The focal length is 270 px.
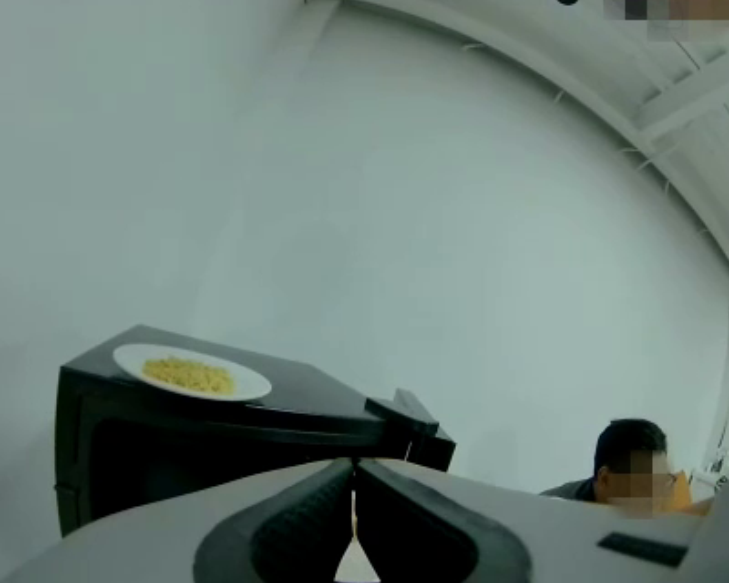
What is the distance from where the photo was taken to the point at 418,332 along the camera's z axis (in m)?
1.00

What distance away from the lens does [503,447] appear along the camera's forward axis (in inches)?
40.50

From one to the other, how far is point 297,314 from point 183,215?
51.6cm

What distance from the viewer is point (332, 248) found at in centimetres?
97.4

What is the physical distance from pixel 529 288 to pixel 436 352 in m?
0.52

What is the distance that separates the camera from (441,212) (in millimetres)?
1061

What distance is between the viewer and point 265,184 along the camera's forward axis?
0.94m

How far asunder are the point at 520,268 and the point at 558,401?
66.4 centimetres

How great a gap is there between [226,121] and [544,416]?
5.928 ft

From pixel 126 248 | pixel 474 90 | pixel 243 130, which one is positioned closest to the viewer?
pixel 126 248

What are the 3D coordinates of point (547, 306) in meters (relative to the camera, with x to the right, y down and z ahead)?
(0.822, 0.054, 1.117)

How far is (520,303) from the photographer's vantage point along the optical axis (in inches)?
42.98

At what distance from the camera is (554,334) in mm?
1114

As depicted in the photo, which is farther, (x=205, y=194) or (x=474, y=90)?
(x=474, y=90)

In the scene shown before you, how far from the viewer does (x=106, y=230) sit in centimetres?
71.5

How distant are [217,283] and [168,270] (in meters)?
0.17

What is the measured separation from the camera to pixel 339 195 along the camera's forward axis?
996 mm

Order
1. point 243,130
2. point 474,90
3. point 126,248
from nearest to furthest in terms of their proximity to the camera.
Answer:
point 126,248 < point 243,130 < point 474,90

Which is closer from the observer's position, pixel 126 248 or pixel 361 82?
pixel 126 248

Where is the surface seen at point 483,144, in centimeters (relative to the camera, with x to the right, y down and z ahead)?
(53.0, -66.2, 112.7)

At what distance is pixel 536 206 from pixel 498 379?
2.623 feet

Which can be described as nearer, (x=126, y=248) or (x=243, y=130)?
(x=126, y=248)

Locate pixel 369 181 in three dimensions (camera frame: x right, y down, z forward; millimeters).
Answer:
(19, -419, 1021)
